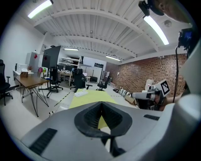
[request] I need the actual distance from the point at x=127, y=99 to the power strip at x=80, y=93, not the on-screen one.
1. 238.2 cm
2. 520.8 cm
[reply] 1
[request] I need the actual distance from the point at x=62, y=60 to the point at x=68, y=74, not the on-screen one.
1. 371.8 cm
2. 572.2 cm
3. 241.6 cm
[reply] 3
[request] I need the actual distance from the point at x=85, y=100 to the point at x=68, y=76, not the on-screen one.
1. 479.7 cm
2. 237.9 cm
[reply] 1
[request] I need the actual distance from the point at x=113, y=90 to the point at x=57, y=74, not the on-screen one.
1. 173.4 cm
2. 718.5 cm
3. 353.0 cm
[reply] 3
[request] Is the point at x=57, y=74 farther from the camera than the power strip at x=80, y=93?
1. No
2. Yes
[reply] 2
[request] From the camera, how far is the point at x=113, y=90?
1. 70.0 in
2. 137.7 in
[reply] 2
